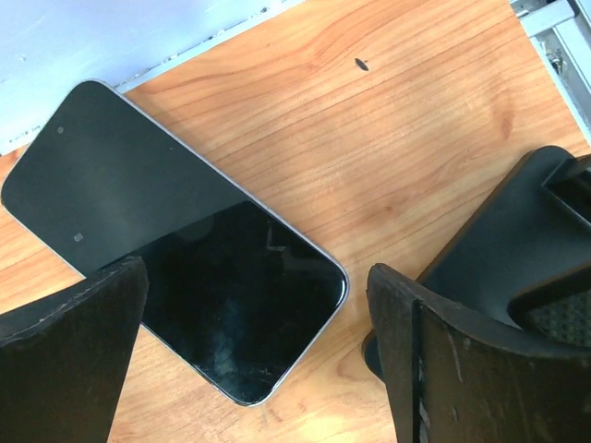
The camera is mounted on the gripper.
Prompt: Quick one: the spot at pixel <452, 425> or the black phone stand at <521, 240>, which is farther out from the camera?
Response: the black phone stand at <521, 240>

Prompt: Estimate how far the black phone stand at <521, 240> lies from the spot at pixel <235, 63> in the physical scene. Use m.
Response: 0.139 metres

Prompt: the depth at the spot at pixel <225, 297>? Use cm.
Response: 16.1 centimetres

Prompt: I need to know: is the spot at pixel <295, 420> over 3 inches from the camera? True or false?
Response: true

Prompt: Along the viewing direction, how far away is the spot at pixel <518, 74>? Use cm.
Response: 17.0 centimetres

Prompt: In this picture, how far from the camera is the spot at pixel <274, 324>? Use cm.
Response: 16.1 centimetres

